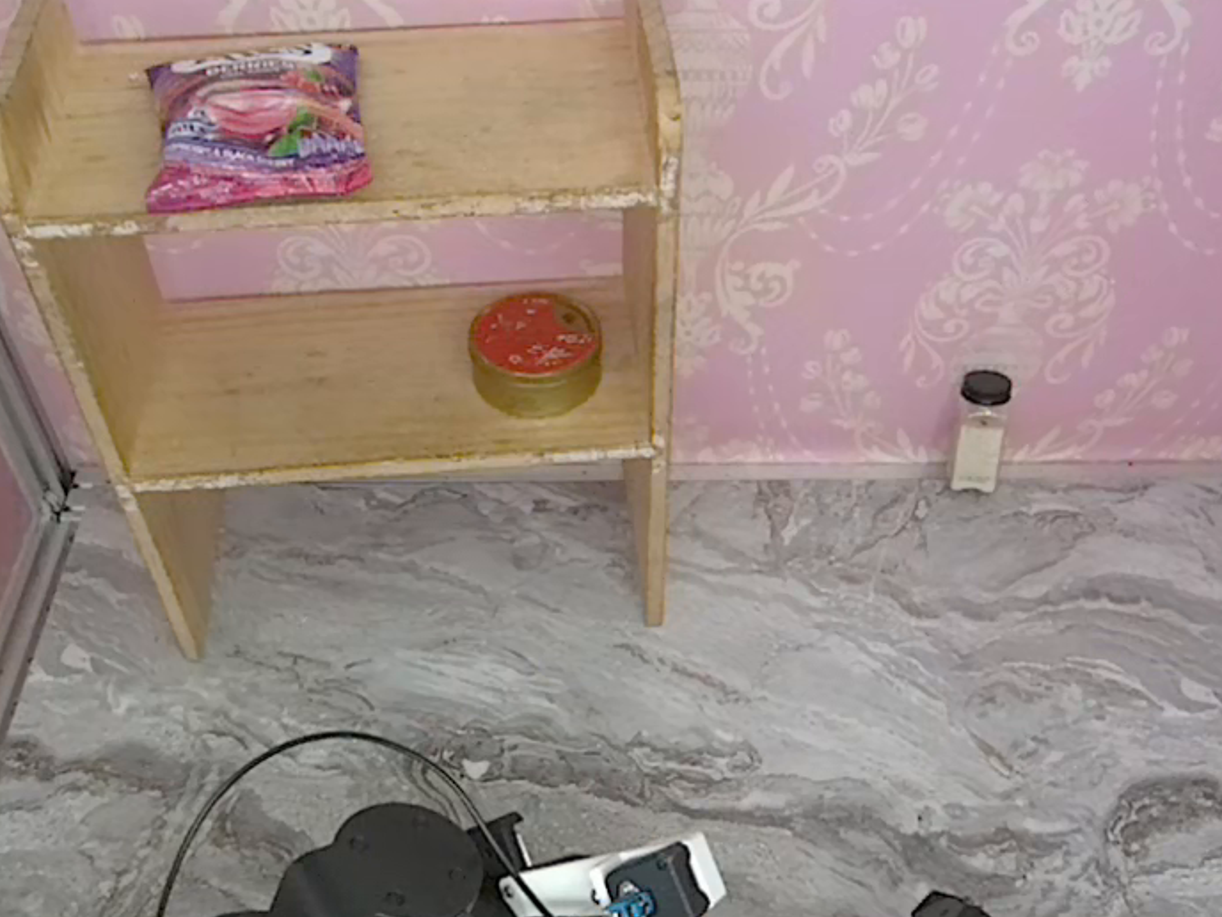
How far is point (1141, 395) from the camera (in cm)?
121.2
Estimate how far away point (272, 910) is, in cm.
48.3
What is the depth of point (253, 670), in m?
1.09
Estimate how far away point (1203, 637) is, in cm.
111.4
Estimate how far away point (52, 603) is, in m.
1.16
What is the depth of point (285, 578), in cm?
115.9
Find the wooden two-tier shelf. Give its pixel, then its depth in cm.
(196, 406), 98.5 cm
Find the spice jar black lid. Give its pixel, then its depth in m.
(979, 439), 1.181 m
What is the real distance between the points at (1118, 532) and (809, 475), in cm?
28.2
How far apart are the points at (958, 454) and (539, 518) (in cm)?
38.7
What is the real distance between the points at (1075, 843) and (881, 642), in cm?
22.4
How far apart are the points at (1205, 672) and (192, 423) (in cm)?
83.0
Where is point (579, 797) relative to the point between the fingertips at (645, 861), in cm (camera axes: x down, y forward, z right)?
2.0, 35.2, -4.2
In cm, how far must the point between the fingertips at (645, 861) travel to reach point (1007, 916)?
40.2
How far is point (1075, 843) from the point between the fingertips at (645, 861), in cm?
46.8
